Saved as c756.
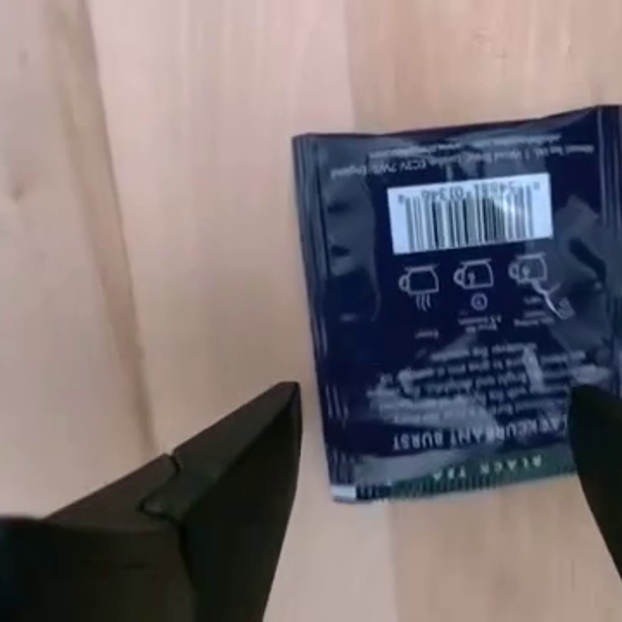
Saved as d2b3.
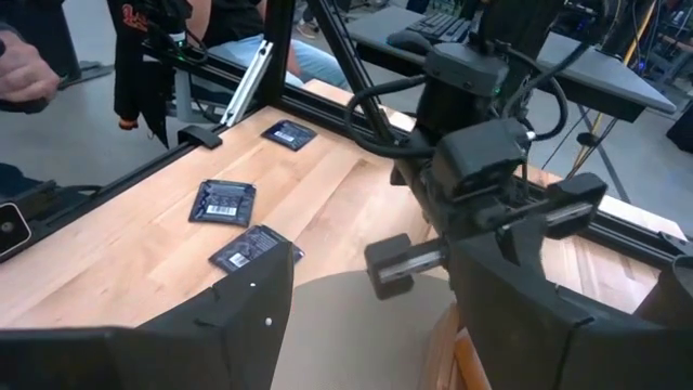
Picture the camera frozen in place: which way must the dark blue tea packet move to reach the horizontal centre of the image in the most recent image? right
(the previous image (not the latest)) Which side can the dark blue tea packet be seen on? right
